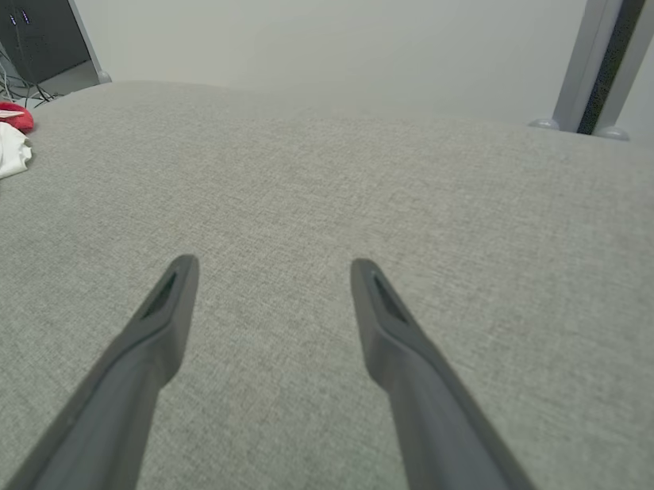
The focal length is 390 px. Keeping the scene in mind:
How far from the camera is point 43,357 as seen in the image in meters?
0.150

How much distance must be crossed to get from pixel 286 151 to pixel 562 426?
21.3cm

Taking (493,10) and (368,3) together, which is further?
(368,3)

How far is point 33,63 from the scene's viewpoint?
159.9 centimetres

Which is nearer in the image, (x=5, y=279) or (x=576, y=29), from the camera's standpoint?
(x=5, y=279)

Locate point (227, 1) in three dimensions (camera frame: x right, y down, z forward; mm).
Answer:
(-171, -421, 652)

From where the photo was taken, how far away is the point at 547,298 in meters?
0.163

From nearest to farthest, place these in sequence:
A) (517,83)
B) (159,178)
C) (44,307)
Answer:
(44,307) → (159,178) → (517,83)

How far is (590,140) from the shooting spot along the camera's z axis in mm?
277

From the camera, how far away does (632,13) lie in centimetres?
45.4

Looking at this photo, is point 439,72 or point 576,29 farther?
point 439,72

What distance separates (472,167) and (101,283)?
21.6 cm

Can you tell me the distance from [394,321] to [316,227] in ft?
0.391

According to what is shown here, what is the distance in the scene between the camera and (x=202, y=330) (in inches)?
6.12

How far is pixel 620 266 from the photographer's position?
17.5 centimetres

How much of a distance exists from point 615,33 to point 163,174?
1.735 ft

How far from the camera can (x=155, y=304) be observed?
0.277 ft

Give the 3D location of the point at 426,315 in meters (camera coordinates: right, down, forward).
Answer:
(0.038, 0.028, 0.158)

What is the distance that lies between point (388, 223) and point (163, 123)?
24.0 centimetres

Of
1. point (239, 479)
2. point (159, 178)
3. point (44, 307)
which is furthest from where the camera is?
point (159, 178)

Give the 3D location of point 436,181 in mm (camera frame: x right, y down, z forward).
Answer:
(61, -36, 230)

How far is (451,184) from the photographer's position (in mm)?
228

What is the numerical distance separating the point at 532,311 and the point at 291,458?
0.105m
